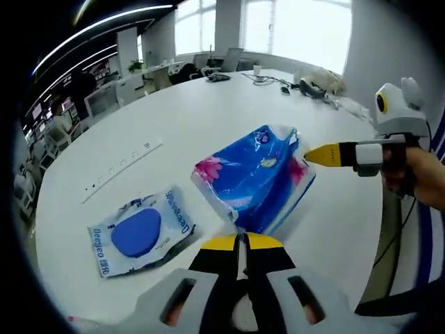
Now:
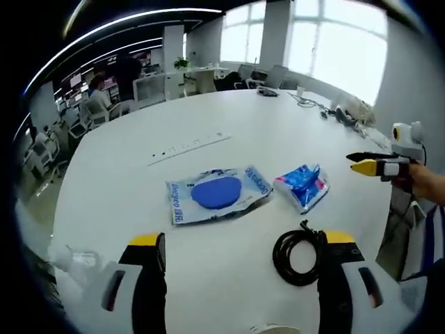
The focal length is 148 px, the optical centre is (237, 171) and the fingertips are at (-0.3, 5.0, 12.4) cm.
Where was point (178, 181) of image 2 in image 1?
[99, 224]
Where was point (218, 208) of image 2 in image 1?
[137, 256]
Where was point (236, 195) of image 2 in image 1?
[155, 235]
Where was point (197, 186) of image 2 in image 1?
[116, 227]
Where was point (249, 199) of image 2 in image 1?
[166, 242]
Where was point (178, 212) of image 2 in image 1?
[103, 263]
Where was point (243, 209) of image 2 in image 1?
[161, 258]
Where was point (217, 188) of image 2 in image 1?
[135, 228]
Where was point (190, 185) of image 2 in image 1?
[111, 226]
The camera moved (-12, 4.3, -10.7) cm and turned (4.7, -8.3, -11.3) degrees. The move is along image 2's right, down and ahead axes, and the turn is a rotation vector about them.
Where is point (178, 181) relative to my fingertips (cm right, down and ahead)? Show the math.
Match in image 1: (99, 224)
Lens distortion: too large to triangulate
Depth ≈ 31.6 cm
Right of the camera ≈ -13.4 cm
Down from the camera ≈ 2.3 cm
Offset = (right, down, depth) - fingertips = (-13.4, 2.3, 31.6) - (-0.3, 5.0, 12.4) = (-13.1, -2.7, 19.2) cm
Would closing now pinch that exact spot? no
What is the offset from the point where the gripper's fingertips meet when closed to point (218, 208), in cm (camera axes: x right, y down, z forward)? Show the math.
Match in image 1: (137, 256)
Lens distortion: too large to triangulate
Depth ≈ 28.2 cm
Right of the camera ≈ -3.7 cm
Down from the camera ≈ 7.2 cm
Offset = (right, down, depth) - fingertips = (-3.7, 7.2, 28.2) - (-0.3, 5.0, 12.4) = (-3.4, 2.2, 15.8) cm
Would closing now pinch that exact spot? no
